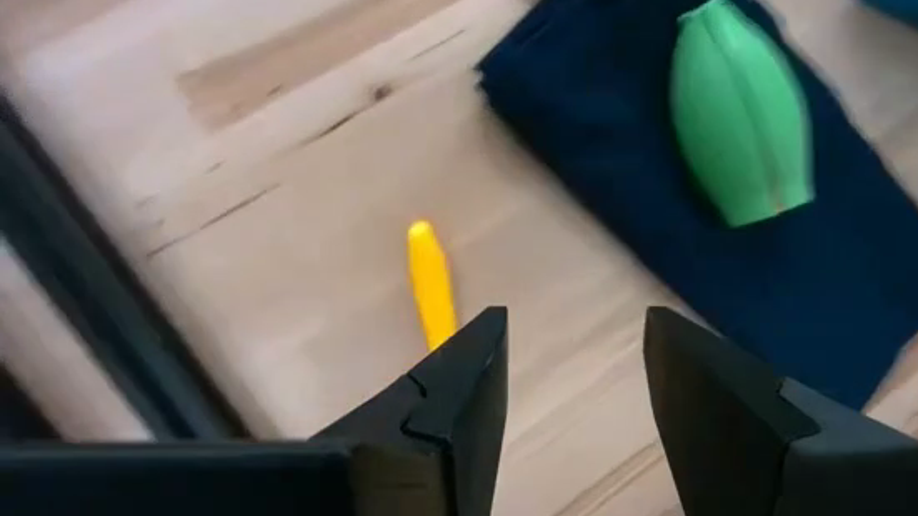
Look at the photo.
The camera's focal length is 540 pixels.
(1) Is 50 centimeters more than the distance from the fingertips to the dark blue cloth located at <867, 270>?
Solution: yes
